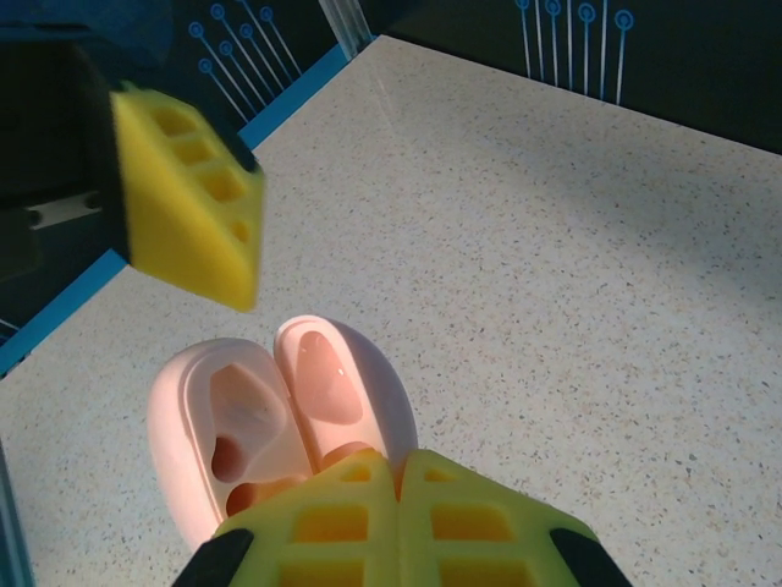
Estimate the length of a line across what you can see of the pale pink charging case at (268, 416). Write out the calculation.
Physical span: about 4.6 cm
Opposite edges: (154, 463), (391, 367)
Apparent span = sqrt((391 - 154)^2 + (463 - 367)^2) = 256 px
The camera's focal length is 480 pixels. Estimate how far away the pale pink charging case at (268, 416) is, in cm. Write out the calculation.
Distance from the camera = focal length * physical span / apparent span = 480 * 4.6 / 256 = 8.6 cm
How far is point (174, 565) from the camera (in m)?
0.39
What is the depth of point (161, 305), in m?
0.56
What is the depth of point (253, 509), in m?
0.07
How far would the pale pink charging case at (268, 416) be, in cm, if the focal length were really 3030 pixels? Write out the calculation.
Distance from the camera = focal length * physical span / apparent span = 3030 * 4.6 / 256 = 54.4 cm
